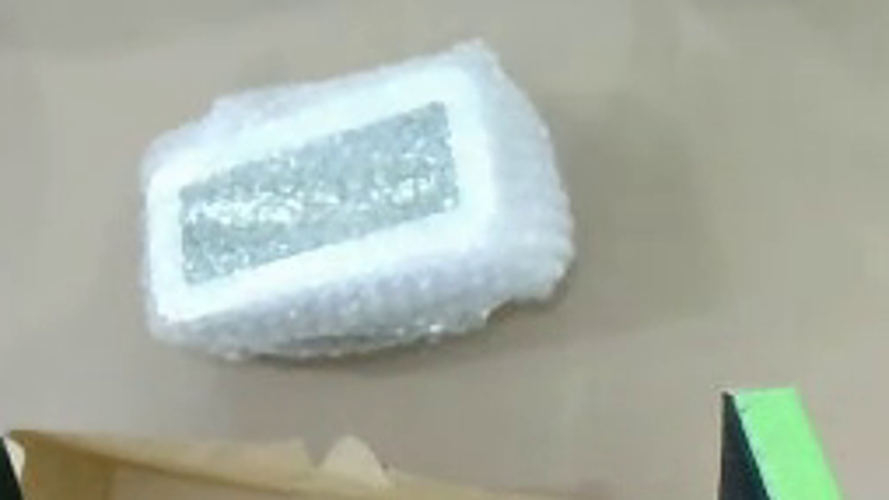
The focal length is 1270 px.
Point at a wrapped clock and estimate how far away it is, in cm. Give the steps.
Location: (358, 204)
Edges: (146, 256), (557, 170)
Apparent span = √((557 − 146)² + (256 − 170)²) = 420 px
Actual span ≈ 15.2 cm
Depth = focal length × actual span / apparent span = 1270 × 15.2 / 420 = 46.0 cm
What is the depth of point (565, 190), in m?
0.48
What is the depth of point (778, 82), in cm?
47.7
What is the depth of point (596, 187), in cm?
48.1
